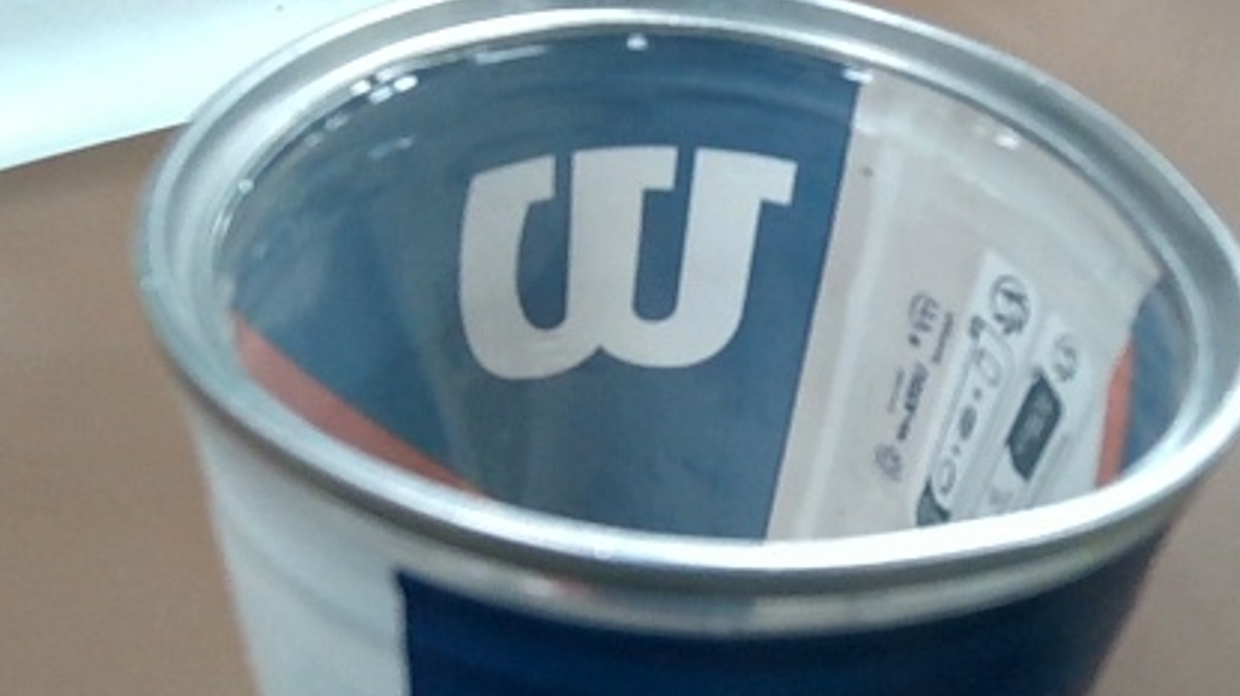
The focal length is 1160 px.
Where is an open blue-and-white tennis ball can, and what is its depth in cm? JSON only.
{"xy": [700, 548], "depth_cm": 6.1}
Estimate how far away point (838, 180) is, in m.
0.121
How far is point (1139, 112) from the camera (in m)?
0.691
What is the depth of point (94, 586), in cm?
31.1
